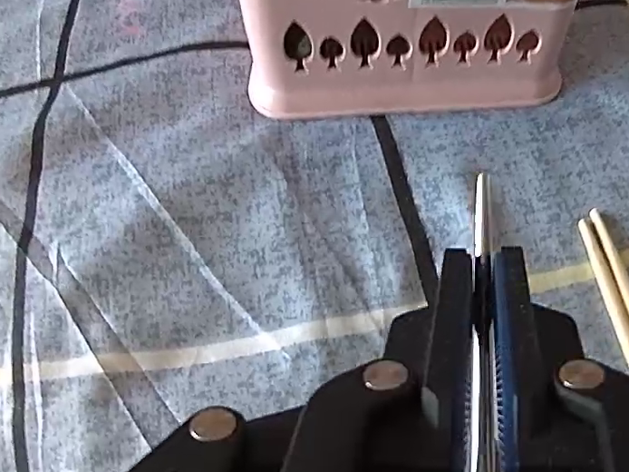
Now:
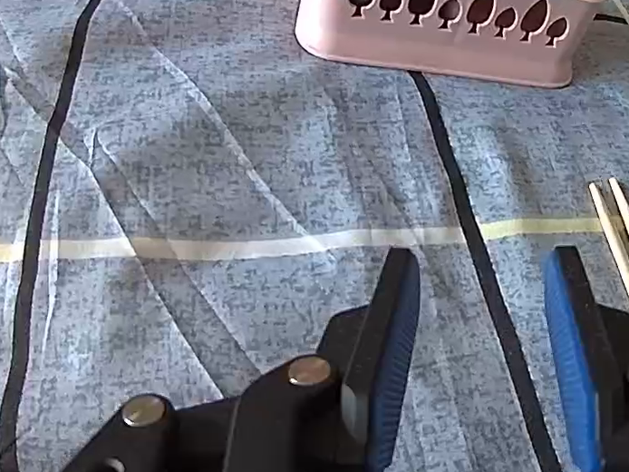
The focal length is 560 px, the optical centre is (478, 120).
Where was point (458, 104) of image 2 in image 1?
[422, 150]
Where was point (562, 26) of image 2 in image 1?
[533, 39]
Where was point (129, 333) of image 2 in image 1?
[105, 450]
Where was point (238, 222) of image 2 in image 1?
[195, 326]
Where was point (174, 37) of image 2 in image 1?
[126, 125]
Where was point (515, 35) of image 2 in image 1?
[481, 58]
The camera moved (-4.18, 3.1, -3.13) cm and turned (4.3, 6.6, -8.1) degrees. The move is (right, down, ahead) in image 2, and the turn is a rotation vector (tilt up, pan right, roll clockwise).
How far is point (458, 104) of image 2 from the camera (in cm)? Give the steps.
Same point in image 1: (422, 150)
Lens distortion: small
With the camera's turn undone = (422, 150) rotated by (-4.3, -6.6, 8.1) degrees = (349, 180)
Shift in x = 349 - 458 = -109 px
Pixels from centre = 349 - 478 = -129 px
Depth = (focal length × move right - pixels from centre × move ahead) / shift = (560 × (-4.18) - (-129) × (-3.13)) / (-109) = (-2340.8 - 403.77) / (-109) = -2744.57 / (-109) = 25.2 cm
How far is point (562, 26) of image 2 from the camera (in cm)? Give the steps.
Same point in image 1: (533, 39)
Lens distortion: small
With the camera's turn undone = (533, 39) rotated by (-4.3, -6.6, 8.1) degrees = (476, 86)
Shift in x = 476 - 562 = -86 px
Pixels from centre = 476 - 478 = -2 px
Depth = (focal length × move right - pixels from centre × move ahead) / shift = (560 × (-4.18) - (-2) × (-3.13)) / (-86) = (-2340.8 - 6.26) / (-86) = -2347.06 / (-86) = 27.3 cm
